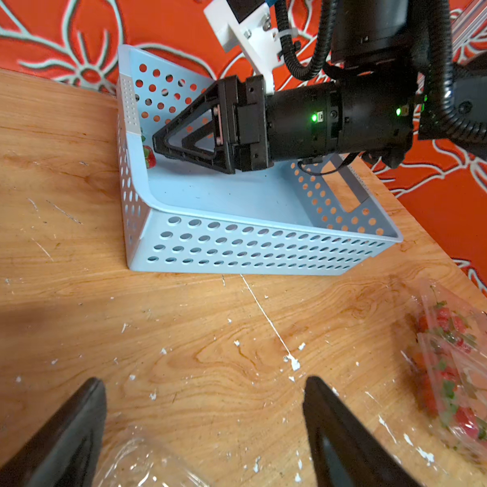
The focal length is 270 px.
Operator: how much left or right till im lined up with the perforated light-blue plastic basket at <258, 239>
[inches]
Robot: Right 1.7 inches.
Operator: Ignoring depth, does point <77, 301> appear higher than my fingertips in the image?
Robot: Yes.
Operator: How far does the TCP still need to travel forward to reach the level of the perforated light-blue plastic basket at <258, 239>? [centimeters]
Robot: About 13.4 centimeters.
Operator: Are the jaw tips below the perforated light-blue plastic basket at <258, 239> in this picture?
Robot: Yes.
